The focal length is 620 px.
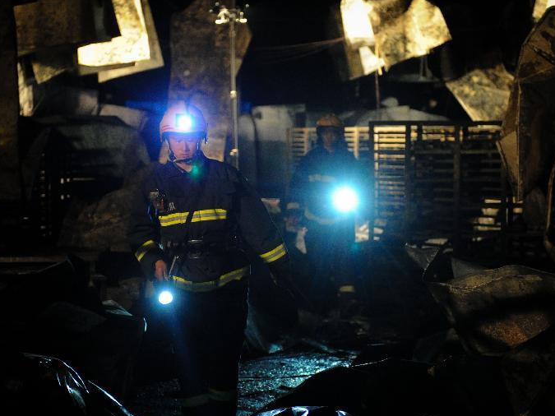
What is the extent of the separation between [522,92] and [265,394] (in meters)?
3.26

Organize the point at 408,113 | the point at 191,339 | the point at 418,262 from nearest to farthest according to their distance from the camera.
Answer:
the point at 191,339
the point at 418,262
the point at 408,113

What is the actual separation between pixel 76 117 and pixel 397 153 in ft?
22.3

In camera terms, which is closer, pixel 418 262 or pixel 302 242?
pixel 418 262

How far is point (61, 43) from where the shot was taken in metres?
7.41

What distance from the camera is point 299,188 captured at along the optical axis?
342 inches

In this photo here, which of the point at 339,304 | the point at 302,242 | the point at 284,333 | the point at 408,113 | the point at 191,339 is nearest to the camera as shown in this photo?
the point at 191,339

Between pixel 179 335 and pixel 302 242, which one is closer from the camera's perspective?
pixel 179 335

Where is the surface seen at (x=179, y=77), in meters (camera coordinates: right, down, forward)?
(-2.42, -3.23, 15.30)

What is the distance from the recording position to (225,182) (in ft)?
13.9

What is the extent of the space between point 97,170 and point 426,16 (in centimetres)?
646

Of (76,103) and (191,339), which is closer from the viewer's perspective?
(191,339)

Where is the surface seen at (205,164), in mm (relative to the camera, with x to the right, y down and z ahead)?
(-498, -297, 4242)

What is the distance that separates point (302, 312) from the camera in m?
7.65

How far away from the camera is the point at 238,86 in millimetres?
21152

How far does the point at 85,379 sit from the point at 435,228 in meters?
7.73

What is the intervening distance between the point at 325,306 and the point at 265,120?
1419 centimetres

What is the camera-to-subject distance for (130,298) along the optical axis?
644 cm

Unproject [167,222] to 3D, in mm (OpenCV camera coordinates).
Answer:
(-743, 97, 4147)

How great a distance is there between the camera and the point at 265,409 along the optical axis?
3510mm

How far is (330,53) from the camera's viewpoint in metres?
19.4

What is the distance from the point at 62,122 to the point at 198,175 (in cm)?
424

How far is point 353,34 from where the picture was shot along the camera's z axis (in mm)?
11549
